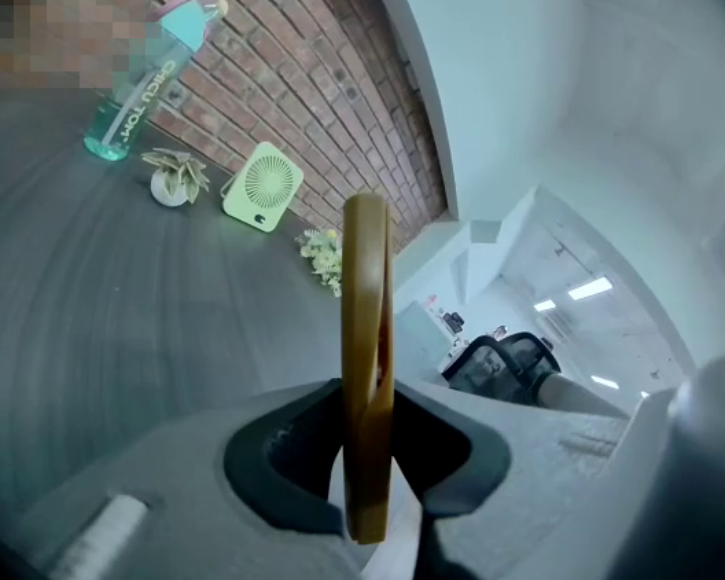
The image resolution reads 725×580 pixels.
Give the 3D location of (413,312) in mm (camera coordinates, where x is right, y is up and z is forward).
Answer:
(547, -245, 2165)

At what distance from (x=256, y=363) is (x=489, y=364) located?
95.5 cm

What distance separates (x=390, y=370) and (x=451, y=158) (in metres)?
1.021

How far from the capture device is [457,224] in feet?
4.341

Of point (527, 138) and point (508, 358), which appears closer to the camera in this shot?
point (508, 358)

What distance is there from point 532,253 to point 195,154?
4.542m

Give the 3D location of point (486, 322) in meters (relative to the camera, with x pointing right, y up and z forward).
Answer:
(2.820, -0.764, 4.277)

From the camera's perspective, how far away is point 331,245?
51.9cm

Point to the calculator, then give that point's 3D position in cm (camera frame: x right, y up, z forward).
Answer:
(368, 329), at (0.3, -1.6, 8.5)

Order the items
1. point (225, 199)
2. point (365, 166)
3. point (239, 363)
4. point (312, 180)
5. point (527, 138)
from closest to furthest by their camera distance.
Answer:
point (239, 363) → point (225, 199) → point (312, 180) → point (365, 166) → point (527, 138)

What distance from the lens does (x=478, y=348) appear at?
33.28 inches

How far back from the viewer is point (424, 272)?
1.504m

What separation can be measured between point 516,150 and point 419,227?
87.4 centimetres

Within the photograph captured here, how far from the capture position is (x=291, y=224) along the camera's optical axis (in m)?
0.633

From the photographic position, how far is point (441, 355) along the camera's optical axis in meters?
1.976

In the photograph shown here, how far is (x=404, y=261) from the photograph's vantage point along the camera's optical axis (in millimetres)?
1458

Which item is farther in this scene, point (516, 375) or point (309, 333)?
point (516, 375)

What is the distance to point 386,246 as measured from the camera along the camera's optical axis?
9.2cm
